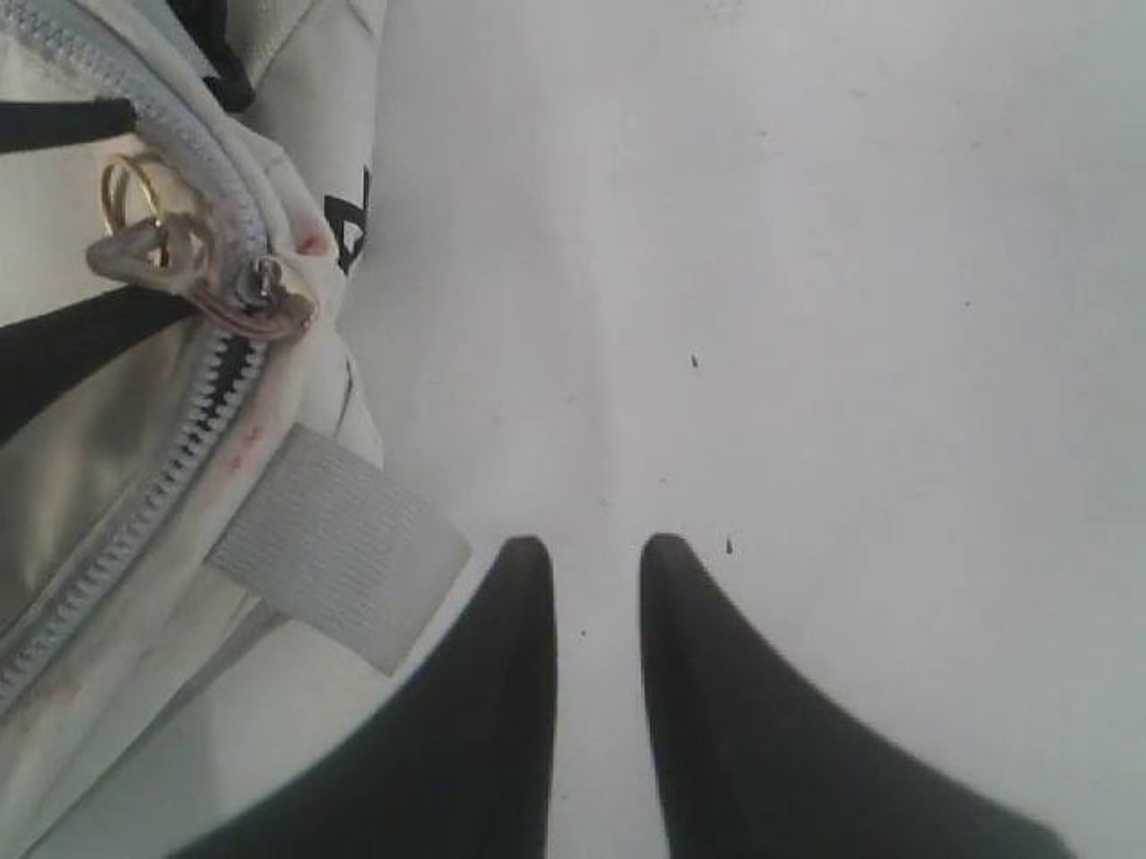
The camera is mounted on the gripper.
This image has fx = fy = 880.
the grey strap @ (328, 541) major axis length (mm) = 53
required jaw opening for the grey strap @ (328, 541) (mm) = 36
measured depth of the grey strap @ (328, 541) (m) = 0.202
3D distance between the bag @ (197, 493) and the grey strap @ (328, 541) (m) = 0.030
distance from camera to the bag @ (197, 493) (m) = 0.193
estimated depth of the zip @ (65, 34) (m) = 0.185
